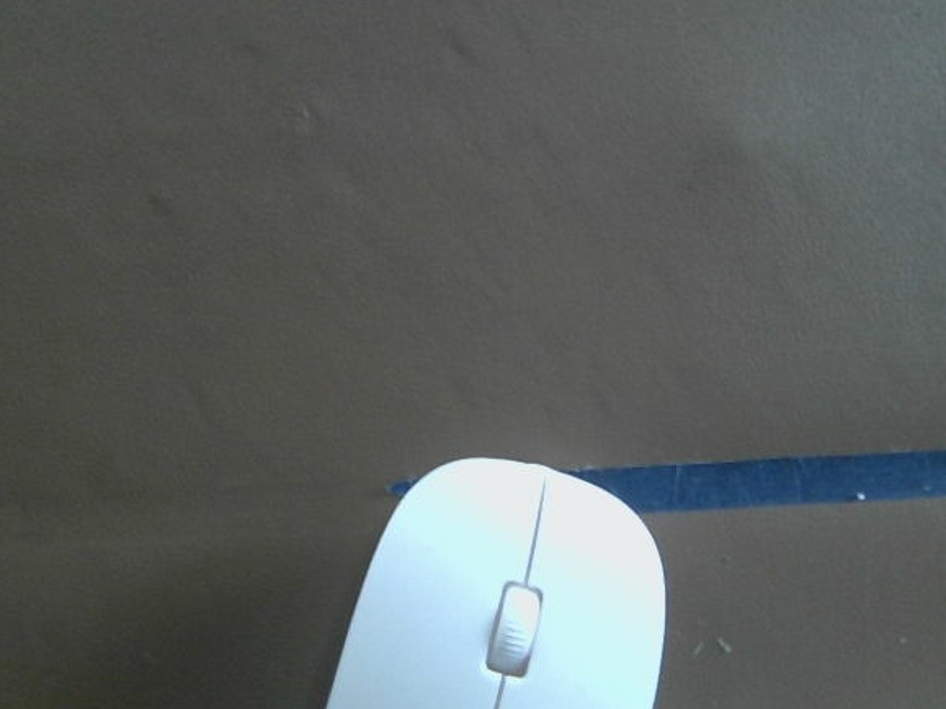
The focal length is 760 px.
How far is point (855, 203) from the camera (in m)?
0.156
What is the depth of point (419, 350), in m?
0.155
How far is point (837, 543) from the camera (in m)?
0.159
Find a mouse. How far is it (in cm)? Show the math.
Pixel: (504, 611)
Edges: (360, 590), (664, 590)
Size in the image = 664 − 360 = 304 px
Physical size ≈ 5.4 cm
Distance from the camera = focal length × physical size ÷ size in the image = 760 × 5.4 ÷ 304 = 13.5 cm
